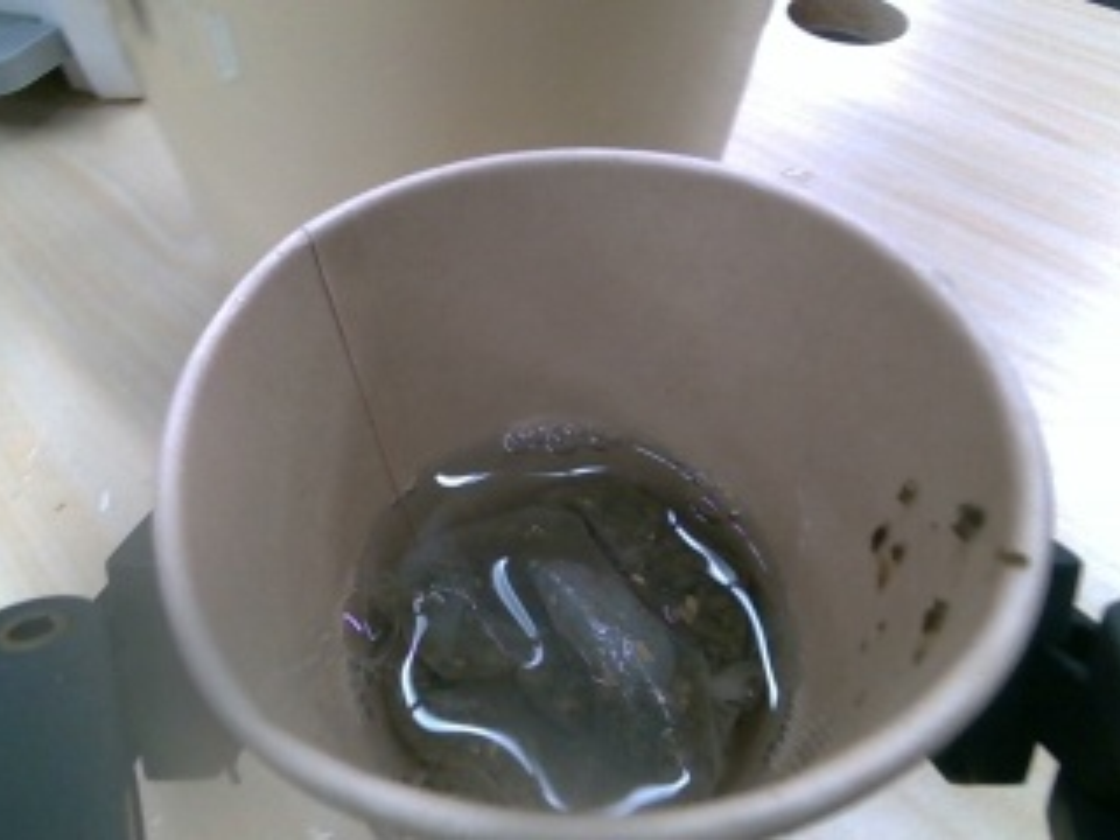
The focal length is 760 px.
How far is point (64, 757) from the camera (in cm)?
5.2
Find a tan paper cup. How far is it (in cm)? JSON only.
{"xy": [614, 288], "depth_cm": 11.1}
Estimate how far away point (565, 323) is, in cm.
12.0
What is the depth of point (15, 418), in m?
0.20
